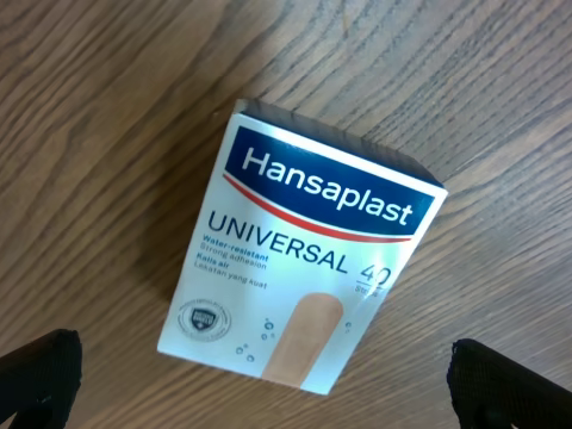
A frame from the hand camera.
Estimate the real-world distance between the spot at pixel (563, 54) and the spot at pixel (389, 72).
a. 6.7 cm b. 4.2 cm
a.
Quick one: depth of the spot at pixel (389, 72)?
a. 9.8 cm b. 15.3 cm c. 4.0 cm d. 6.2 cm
b.
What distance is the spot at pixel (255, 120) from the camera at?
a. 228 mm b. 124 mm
b.
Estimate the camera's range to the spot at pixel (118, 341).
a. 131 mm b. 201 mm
b.
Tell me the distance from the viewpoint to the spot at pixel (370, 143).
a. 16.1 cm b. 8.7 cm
a.
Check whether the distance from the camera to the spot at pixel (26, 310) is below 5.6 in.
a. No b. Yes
a.
